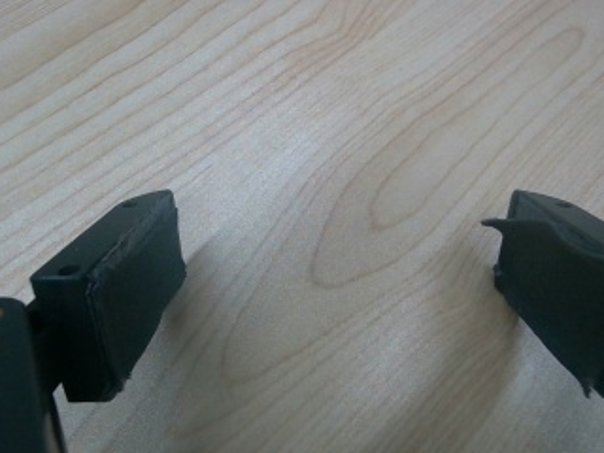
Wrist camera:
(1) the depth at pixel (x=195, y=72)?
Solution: 12.9 cm
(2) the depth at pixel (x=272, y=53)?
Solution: 13.2 cm
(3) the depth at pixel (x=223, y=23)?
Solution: 13.8 cm
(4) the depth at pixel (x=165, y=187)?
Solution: 11.3 cm
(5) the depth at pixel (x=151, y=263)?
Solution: 7.9 cm
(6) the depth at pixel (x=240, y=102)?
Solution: 12.4 cm
